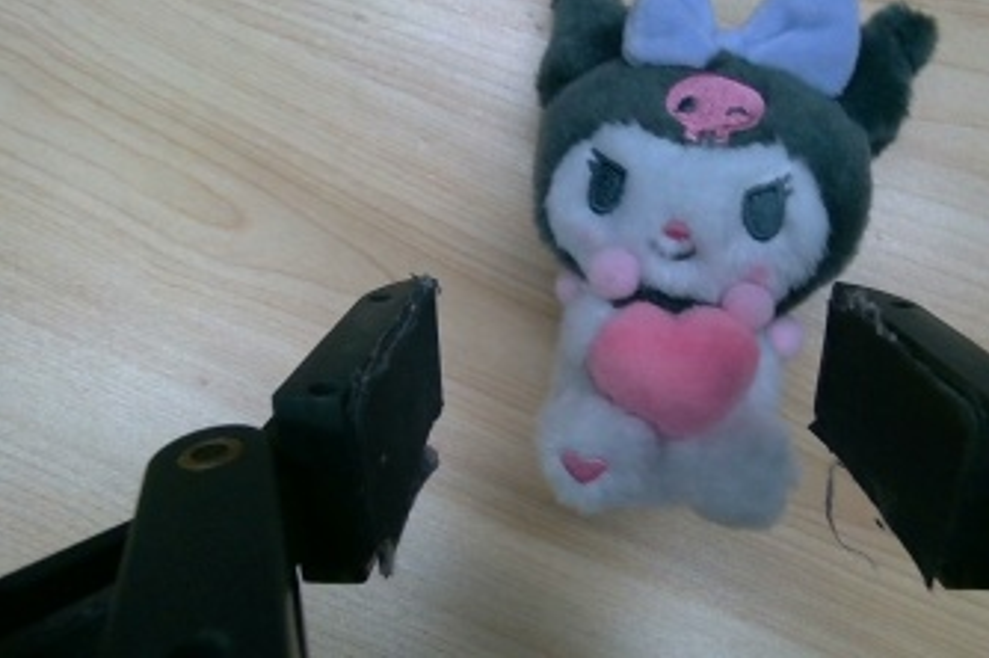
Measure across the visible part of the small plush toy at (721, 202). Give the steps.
Real size ~ 9.6 cm
Edge pixels: (693, 509), (738, 31)
Apparent size = sqrt((738 - 693)**2 + (509 - 31)**2) = 480 px
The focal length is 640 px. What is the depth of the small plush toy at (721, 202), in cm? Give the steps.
Distance from the camera = focal length * real size / apparent size = 640 * 9.6 / 480 = 12.8 cm
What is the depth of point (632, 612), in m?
0.163
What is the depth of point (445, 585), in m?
0.160
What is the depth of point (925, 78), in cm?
17.8
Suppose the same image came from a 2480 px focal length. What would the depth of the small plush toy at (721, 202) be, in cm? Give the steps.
Distance from the camera = focal length * real size / apparent size = 2480 * 9.6 / 480 = 49.6 cm
